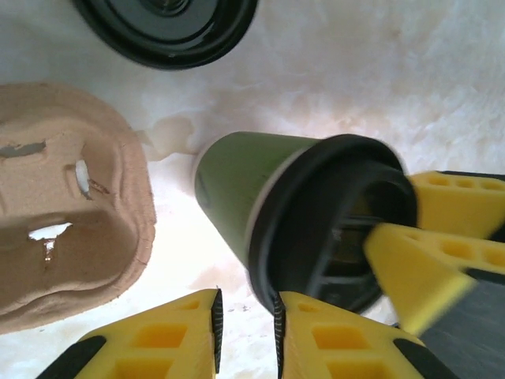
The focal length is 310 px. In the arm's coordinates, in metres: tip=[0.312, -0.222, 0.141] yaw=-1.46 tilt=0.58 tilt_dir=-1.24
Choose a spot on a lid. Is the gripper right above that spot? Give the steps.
Lid: at (316, 221)
Going straight down, the gripper lands at: (140, 190)
Gap right in the image ≈ 0.031 m
Gap up in the image ≈ 0.018 m, after correcting for the viewing angle (in raw pixels, the point is below the landing spot)
Image right, in the arm's axes = (cos(yaw), sin(yaw)) = (cos(-1.46), sin(-1.46)) = (0.111, -0.994)
Image up, in the arm's axes = (-sin(yaw), cos(yaw)) = (0.994, 0.111)
Move = gap right × image right + gap up × image up = 0.031 × (0.111, -0.994) + 0.018 × (0.994, 0.111) = (0.021, -0.029) m
New position = tip + move = (0.312, -0.222) + (0.021, -0.029) = (0.333, -0.251) m
Distance to move = √(0.021² + (-0.029)²) = 0.036 m
Lined up (within 0.02 m)? 0.036 ≥ 0.02, so no
